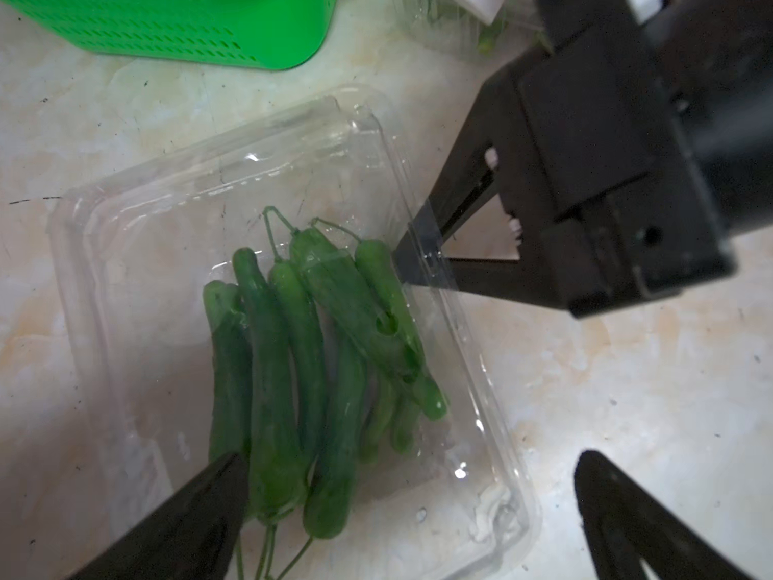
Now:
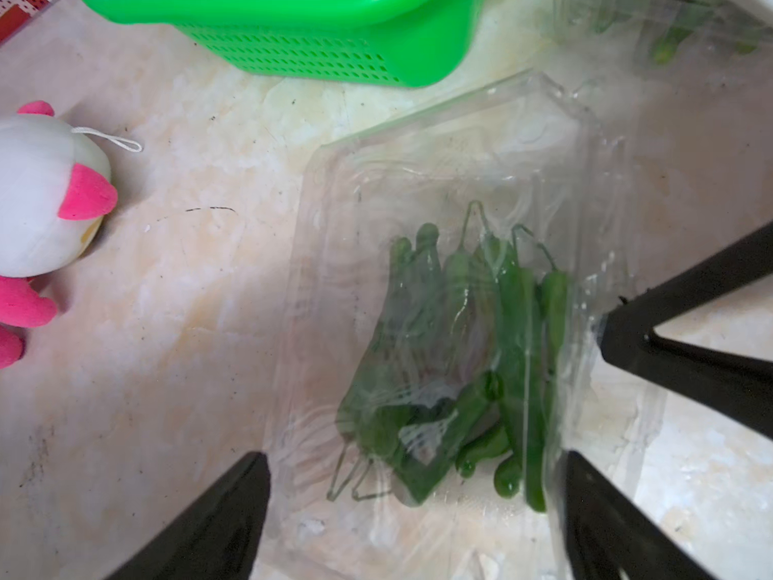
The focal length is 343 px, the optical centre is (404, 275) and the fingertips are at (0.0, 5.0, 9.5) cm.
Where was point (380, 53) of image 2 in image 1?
[228, 27]
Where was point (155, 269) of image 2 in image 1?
out of view
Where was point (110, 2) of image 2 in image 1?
out of view
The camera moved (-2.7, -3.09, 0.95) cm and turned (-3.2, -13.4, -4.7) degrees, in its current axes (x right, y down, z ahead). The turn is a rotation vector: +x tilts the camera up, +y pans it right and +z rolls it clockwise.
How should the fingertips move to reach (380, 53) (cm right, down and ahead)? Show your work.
In image 1: (228, 27)
Lens distortion: small
Corrected for the turn = (228, 27) rotated by (3.2, 13.4, 4.7) degrees = (335, 8)
Disparity in x = 335 - 380 = -45 px
Pixels from centre = 335 - 404 = -69 px
Depth = (focal length * move right - pixels from centre * move ahead) / disparity = (343 * (-2.7) - (-69) * 0.95) / (-45) = (-926.1 - (-65.55)) / (-45) = -860.55 / (-45) = 19.1 cm
Right of the camera: about -1.4 cm
Down from the camera: about -11.6 cm
Offset = (right, down, depth) - fingertips = (-1.4, -11.6, 19.1) - (0.0, 5.0, 9.5) = (-1.4, -16.6, 9.6) cm
Between the fingers? no
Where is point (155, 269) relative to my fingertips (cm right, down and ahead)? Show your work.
In image 1: out of view, so can't triangulate
Depth by eye: about 26.7 cm
Right of the camera = (x - centre x) * depth / focal length = (155 - 404) * 26.7 / 343 = -19.4 cm
Down from the camera = (y - centre y) * depth / focal length = (269 - 275) * 26.7 / 343 = -0.5 cm
Offset = (right, down, depth) - fingertips = (-19.4, -0.5, 26.7) - (0.0, 5.0, 9.5) = (-19.4, -5.5, 17.2) cm
Between the fingers? no
